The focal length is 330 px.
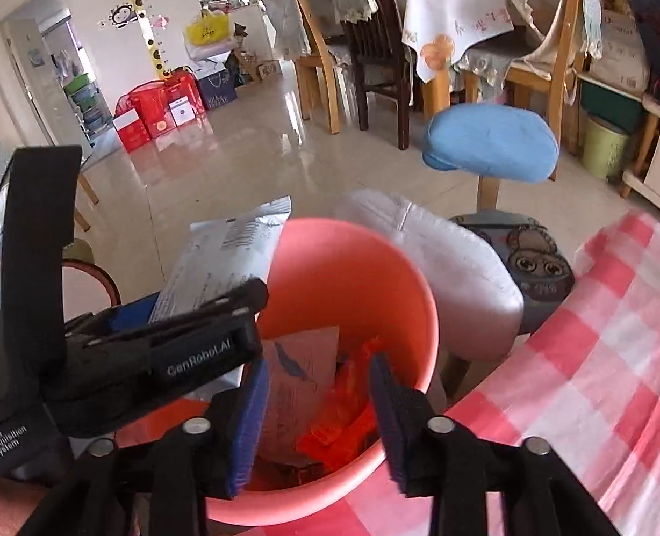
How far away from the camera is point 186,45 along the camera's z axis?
7.470 ft

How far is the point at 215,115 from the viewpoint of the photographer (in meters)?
2.383

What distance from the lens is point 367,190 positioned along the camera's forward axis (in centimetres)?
35.5

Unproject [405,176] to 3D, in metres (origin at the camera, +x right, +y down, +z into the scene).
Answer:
(0.297, -0.360, 1.237)

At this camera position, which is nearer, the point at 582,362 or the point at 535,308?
the point at 582,362

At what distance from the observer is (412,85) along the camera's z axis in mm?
1154

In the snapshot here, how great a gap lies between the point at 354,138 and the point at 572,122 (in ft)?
3.589

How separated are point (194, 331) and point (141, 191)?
1958 mm

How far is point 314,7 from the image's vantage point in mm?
1178

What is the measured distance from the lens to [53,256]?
0.259 feet

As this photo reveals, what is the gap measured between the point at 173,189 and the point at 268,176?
570mm

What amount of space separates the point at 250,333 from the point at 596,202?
1.392m

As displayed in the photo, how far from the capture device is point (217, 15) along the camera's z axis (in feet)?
7.148

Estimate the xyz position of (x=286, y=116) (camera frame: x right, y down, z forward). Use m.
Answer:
(-0.274, -0.987, 1.975)

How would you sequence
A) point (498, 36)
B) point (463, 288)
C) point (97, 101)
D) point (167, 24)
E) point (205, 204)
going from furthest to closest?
point (97, 101) → point (167, 24) → point (205, 204) → point (498, 36) → point (463, 288)

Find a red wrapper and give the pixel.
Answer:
(339, 424)

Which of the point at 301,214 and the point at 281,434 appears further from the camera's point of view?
the point at 301,214

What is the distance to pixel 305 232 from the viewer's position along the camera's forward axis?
0.270 meters
